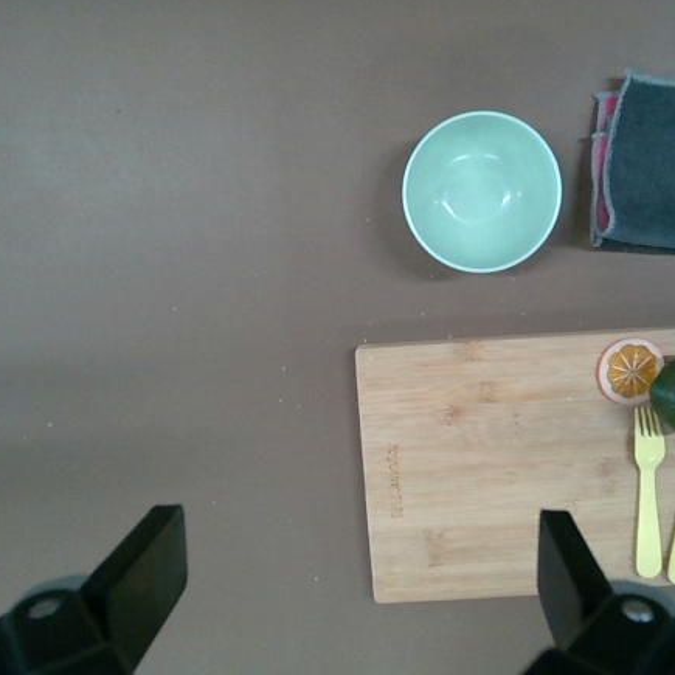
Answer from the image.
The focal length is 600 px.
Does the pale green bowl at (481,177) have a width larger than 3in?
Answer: Yes.
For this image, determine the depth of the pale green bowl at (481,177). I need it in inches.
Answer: 19.2in.
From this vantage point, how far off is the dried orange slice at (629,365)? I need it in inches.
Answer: 19.9in.
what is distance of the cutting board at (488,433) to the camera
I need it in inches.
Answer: 20.4in.
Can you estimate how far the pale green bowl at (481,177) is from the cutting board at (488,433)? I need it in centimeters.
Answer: 21.7cm.
